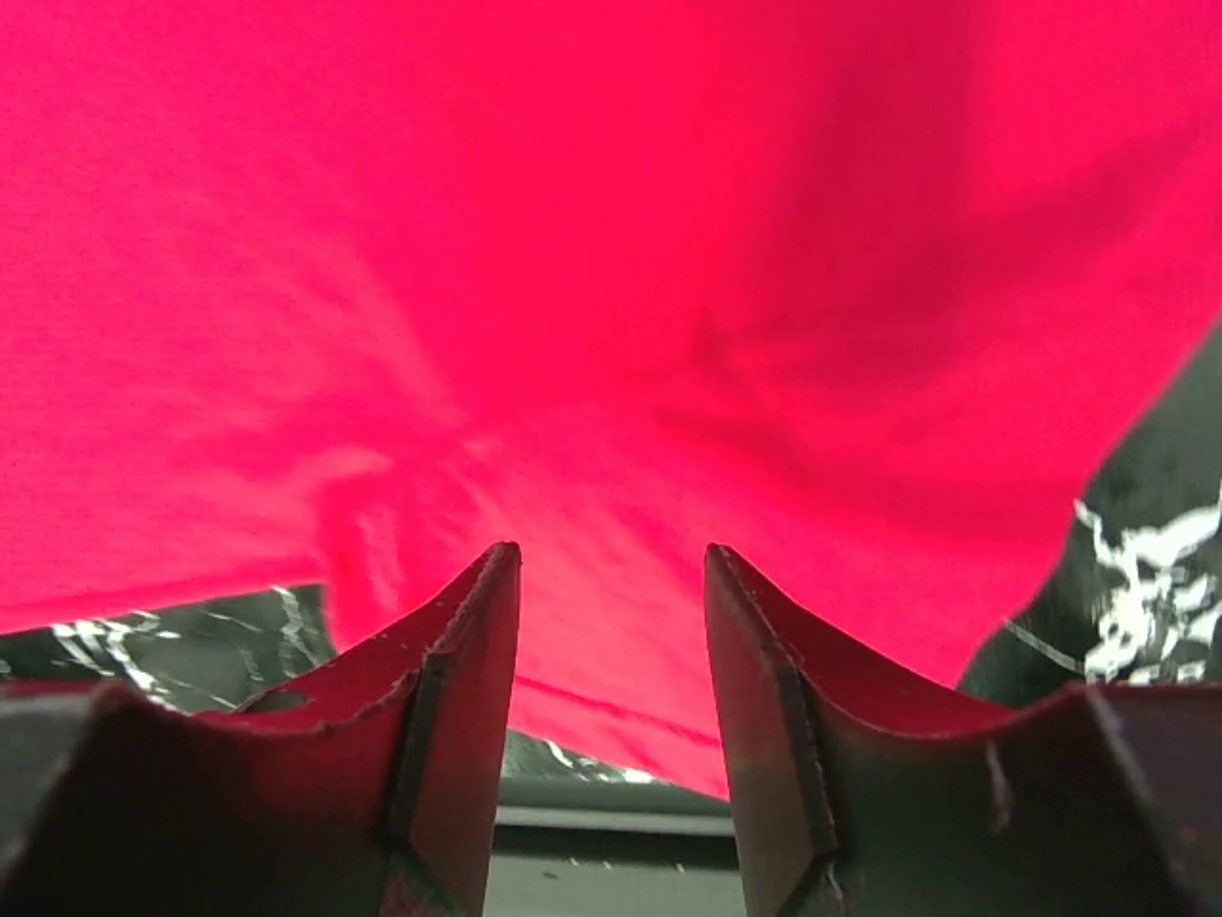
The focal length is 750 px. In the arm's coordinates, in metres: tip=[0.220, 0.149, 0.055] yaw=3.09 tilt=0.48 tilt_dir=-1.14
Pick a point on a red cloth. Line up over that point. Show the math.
Red cloth: at (384, 287)
Where the gripper would land: (650, 474)
Gap right in the picture ≈ -0.063 m
Gap up in the picture ≈ 0.044 m
Picture right, in the arm's axes = (cos(yaw), sin(yaw)) = (cos(3.09), sin(3.09)) = (-0.999, 0.052)
Picture up, in the arm's axes = (-sin(yaw), cos(yaw)) = (-0.052, -0.999)
Move = gap right * picture right + gap up * picture up = -0.063 * (-0.999, 0.052) + 0.044 * (-0.052, -0.999) = (0.061, -0.047) m
Target = tip + move = (0.220, 0.149) + (0.061, -0.047) = (0.281, 0.102) m
Distance to move = sqrt(0.061^2 + (-0.047)^2) = 0.077 m
Lined up before the move (within 0.02 m)? 0.077 >= 0.02, so no
